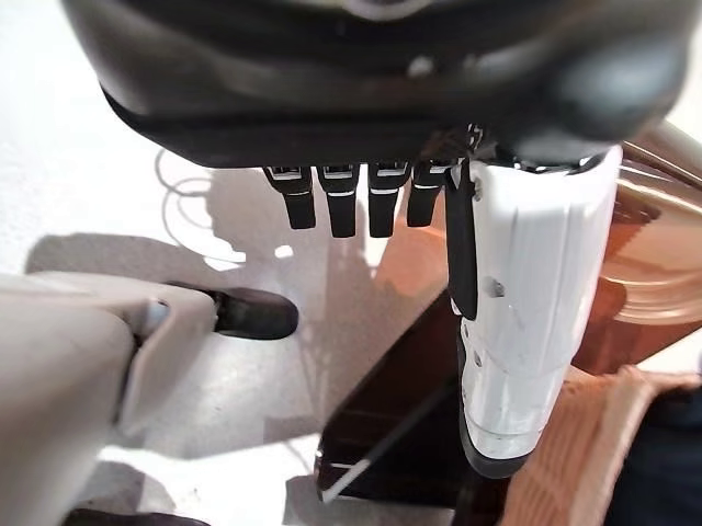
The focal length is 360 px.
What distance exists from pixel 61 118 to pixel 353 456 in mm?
503

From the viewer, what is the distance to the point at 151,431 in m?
0.402

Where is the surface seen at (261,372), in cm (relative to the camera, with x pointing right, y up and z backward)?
(-12.6, -14.4, -44.4)

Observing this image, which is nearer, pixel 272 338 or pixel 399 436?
pixel 399 436

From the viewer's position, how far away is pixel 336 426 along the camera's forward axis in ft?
1.472

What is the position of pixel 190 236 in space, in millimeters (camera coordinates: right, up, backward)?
(-207, 27, -424)

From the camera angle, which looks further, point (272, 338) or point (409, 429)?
point (272, 338)

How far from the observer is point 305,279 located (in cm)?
46.6

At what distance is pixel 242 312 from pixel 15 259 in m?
0.247

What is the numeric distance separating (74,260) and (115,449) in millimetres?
218

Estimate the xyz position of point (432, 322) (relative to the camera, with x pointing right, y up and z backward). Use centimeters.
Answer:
(6.8, -6.1, -33.6)

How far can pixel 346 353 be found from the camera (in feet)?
1.582

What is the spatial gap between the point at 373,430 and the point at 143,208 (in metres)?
0.368

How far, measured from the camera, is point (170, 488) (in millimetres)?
408

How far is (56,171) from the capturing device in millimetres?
386

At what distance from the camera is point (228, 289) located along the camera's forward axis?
1.358 feet

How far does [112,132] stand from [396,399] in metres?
0.441

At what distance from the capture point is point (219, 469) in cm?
42.5

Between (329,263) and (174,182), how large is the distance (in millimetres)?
213

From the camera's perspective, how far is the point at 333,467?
0.418m

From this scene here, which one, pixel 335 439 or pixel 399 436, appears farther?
pixel 335 439
